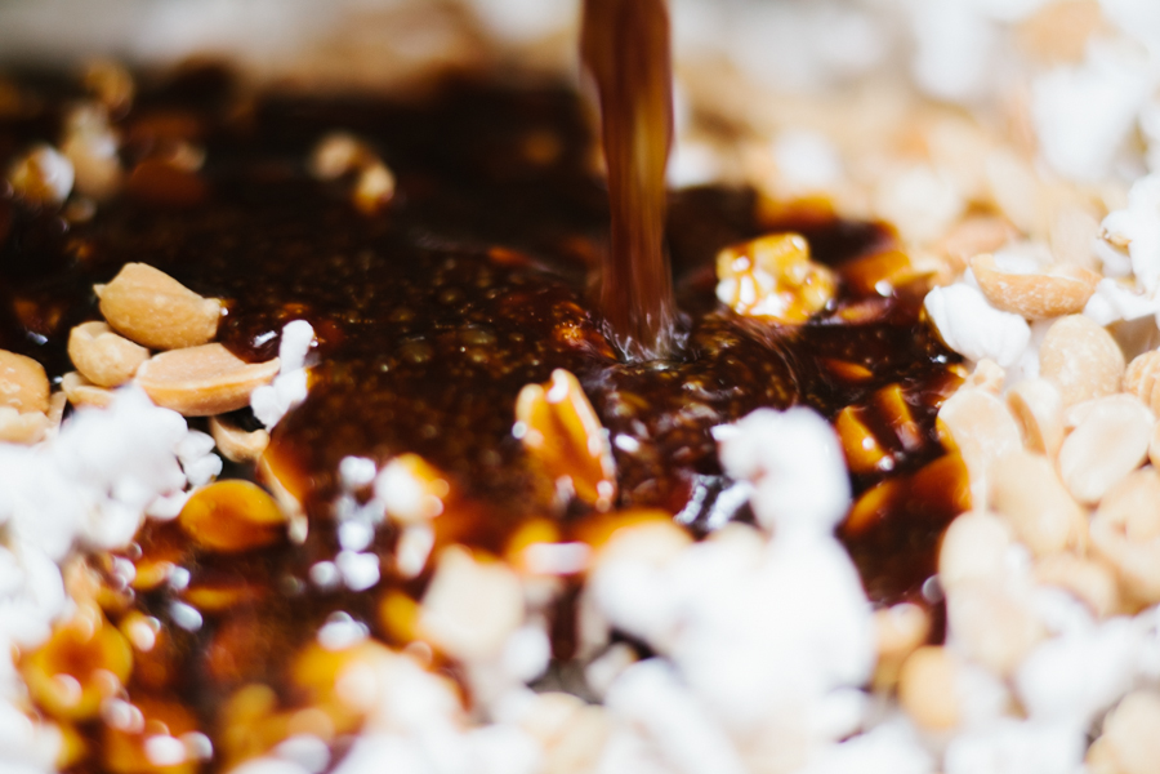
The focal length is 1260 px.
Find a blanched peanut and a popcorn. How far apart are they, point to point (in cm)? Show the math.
Blanched peanut: at (203, 379), depth ≈ 13.7 cm
Popcorn: at (976, 325), depth ≈ 14.5 cm
Difference in the image plane ≈ 8.7 cm
Depth difference = 14.5 − 13.7 = 0.8 cm
Distance = √(difference in the image plane² + depth difference²) = √(8.7² + 0.8²) = 8.7 cm
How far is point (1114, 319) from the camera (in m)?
0.144
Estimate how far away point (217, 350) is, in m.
0.141
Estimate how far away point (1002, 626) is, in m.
0.127
